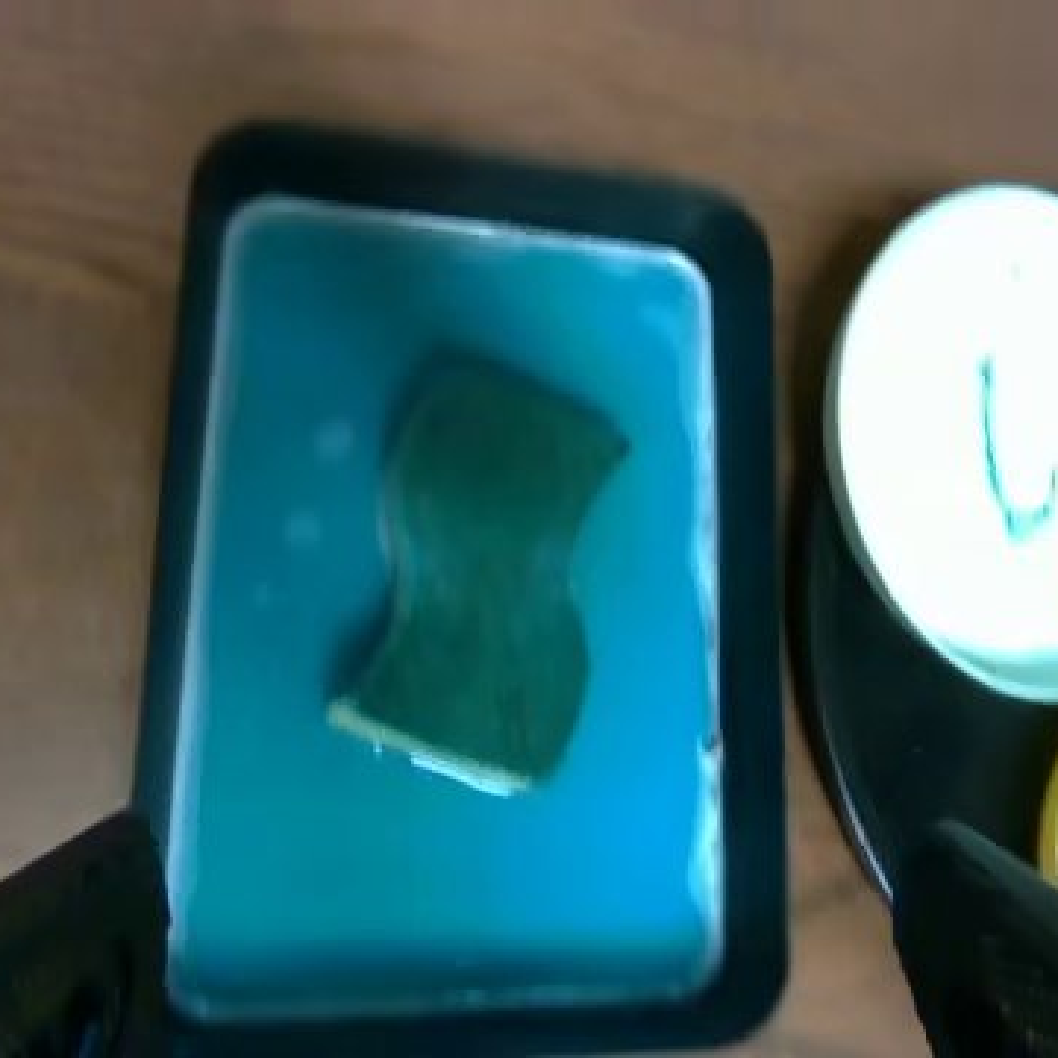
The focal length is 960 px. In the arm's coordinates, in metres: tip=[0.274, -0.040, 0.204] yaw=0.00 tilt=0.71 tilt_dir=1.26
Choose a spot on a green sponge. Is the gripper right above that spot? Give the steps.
Green sponge: pixel (462, 695)
Spot straight below the gripper: (354, 780)
Offset right in the image ~ 0.028 m
Offset up in the image ~ 0.026 m
Image right, in the arm's axes = (cos(yaw), sin(yaw)) = (cos(0.00), sin(0.00)) = (1.000, 0.000)
Image up, in the arm's axes = (-sin(yaw), cos(yaw)) = (0.000, 1.000)
Move = offset right * image right + offset up * image up = 0.028 * (1.000, 0.000) + 0.026 * (0.000, 1.000) = (0.028, 0.026) m
Goal = tip + move = (0.274, -0.040) + (0.028, 0.026) = (0.302, -0.014) m
Length of the move = sqrt(0.028**2 + 0.026**2) = 0.038 m
Lined up (within 0.02 m)? 0.038 >= 0.02, so no
